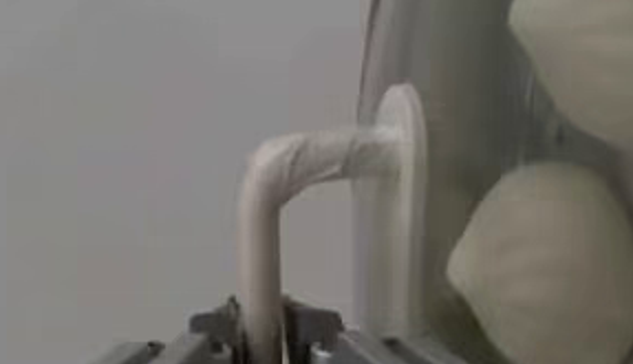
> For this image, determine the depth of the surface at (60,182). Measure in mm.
Roughly 464 millimeters.
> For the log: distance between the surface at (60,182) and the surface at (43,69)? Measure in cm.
Roughly 7.6 centimeters.
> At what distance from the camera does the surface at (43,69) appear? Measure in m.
Roughly 0.464 meters.
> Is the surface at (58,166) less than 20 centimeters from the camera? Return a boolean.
False
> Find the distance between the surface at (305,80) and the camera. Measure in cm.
Roughly 50.2 centimeters.
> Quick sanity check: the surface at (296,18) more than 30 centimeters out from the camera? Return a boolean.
True
